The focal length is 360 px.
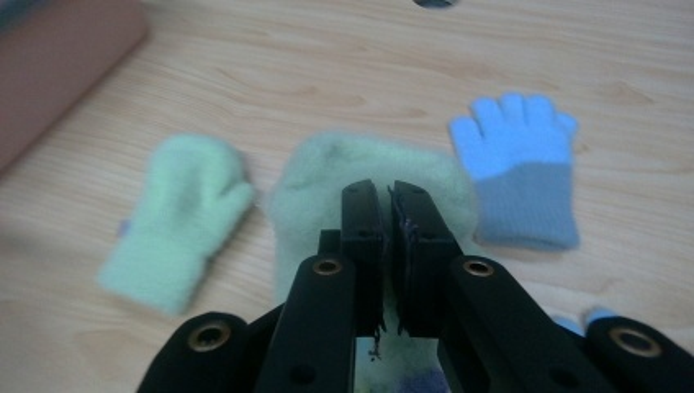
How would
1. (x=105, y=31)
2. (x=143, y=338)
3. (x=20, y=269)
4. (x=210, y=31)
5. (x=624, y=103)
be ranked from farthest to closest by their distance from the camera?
(x=210, y=31), (x=105, y=31), (x=624, y=103), (x=20, y=269), (x=143, y=338)

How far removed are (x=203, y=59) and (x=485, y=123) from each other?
251 mm

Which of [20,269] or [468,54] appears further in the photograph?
[468,54]

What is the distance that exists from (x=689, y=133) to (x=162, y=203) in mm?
366

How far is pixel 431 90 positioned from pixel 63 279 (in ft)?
0.950

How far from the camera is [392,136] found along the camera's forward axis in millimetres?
266

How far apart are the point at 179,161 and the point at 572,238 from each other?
0.241 meters

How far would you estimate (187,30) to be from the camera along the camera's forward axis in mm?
351

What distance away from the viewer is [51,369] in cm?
19.3

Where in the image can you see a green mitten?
[328,185]

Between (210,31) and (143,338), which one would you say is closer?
(143,338)

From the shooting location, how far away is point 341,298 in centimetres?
6.2

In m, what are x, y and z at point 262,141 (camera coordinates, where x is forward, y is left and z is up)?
(0.269, 0.063, 0.041)

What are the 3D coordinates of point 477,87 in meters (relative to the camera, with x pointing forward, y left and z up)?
(0.289, -0.106, 0.088)

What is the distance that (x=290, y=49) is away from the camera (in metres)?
0.326

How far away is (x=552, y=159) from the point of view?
0.232m

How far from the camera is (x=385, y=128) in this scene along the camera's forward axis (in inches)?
10.65

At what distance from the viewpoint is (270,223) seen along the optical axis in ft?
0.763
